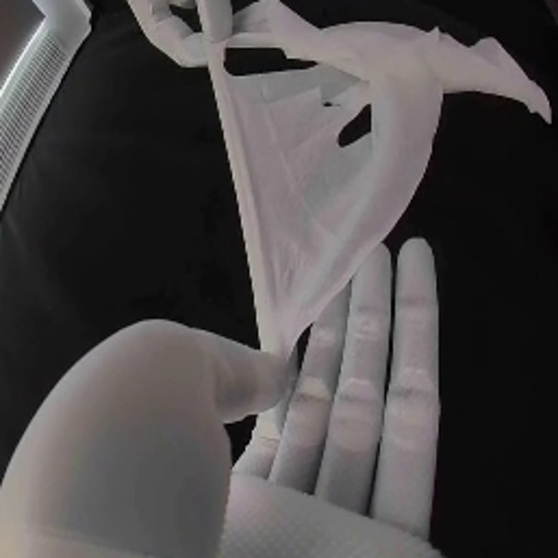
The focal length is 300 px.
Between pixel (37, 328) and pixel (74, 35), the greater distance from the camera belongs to pixel (74, 35).
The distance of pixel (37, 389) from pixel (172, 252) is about 510 mm.
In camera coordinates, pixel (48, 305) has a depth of 668 mm.
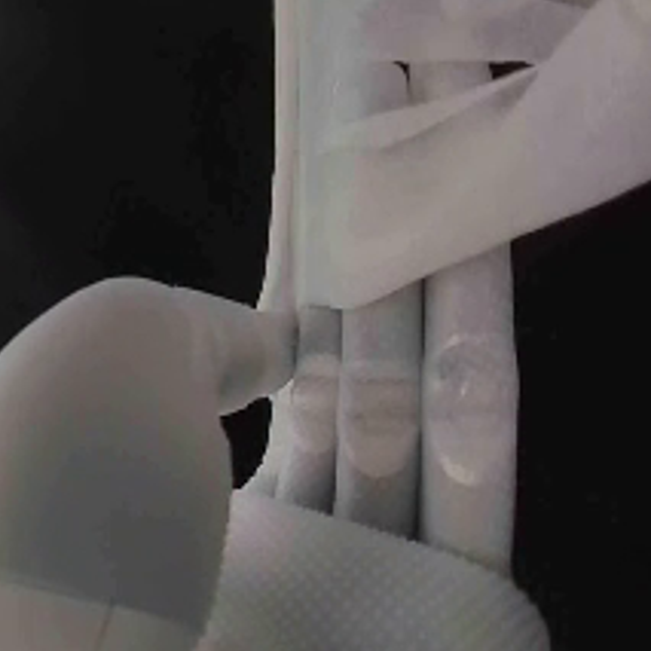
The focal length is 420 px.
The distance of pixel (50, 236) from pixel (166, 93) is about 285 mm.
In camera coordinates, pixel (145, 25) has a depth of 567 mm.
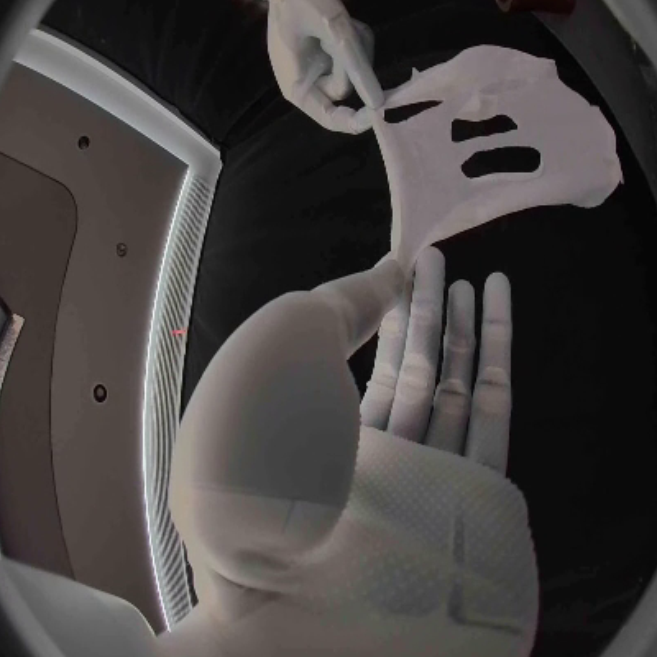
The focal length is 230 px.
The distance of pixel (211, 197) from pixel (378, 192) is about 1175 mm.
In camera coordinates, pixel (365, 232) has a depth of 619 mm.
